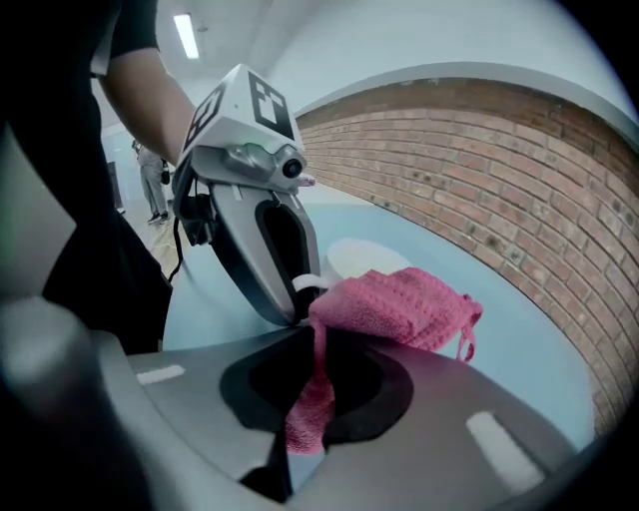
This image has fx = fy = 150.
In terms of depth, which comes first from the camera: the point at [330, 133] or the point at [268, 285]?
Between the point at [268, 285] and the point at [330, 133], the nearer to the camera turns out to be the point at [268, 285].
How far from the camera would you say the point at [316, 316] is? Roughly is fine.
In camera coordinates, the point at [316, 316] has a depth of 10cm.
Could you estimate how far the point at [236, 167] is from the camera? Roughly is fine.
The point at [236, 167] sits 8cm from the camera.
